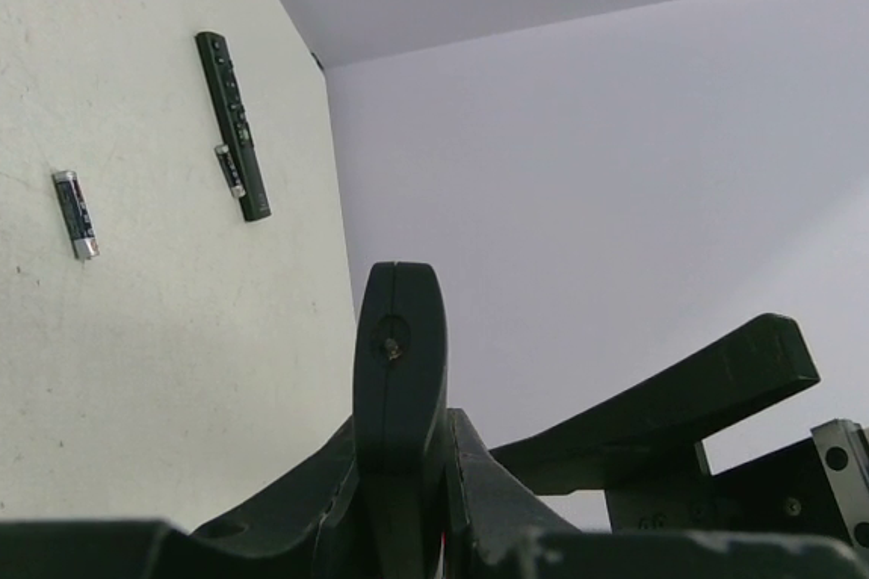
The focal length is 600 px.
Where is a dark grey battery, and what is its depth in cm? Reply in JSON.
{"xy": [74, 213], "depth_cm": 29.0}
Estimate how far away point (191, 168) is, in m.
0.43
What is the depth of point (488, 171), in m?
0.88
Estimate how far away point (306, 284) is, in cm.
66.0
